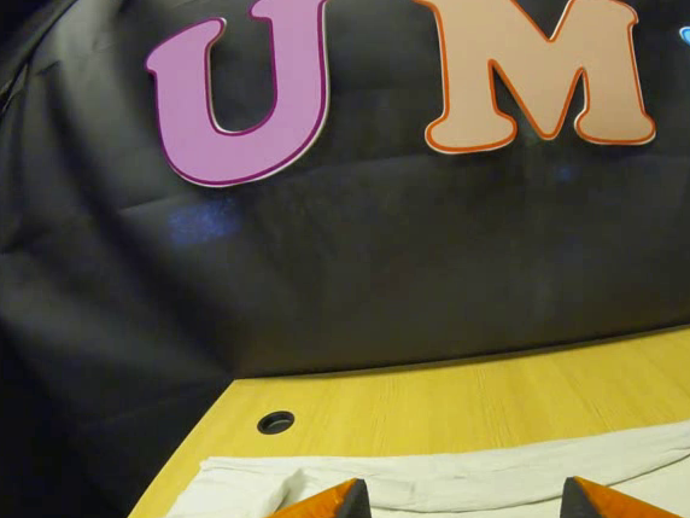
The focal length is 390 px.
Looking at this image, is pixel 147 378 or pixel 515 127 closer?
pixel 515 127

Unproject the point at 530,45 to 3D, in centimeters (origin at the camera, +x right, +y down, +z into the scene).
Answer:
(19.7, -31.9, 38.0)

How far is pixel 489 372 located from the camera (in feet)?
1.62

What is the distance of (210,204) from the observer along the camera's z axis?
1.718 ft

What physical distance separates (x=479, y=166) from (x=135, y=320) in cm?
59.0

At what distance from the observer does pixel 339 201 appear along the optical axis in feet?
1.62

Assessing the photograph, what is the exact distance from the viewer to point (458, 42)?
39.5 centimetres

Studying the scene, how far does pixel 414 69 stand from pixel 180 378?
25.25 inches

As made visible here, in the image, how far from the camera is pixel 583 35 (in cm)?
35.9

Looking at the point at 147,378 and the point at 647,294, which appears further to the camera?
the point at 147,378

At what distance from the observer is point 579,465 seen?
0.25 metres

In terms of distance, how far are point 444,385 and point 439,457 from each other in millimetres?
167

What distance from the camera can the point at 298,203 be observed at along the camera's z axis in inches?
19.81

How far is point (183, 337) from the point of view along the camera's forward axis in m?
0.60

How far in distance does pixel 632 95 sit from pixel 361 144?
0.37 meters

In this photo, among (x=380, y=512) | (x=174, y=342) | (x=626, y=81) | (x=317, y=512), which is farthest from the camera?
(x=174, y=342)

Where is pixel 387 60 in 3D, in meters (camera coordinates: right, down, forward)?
(0.030, -0.278, 0.421)
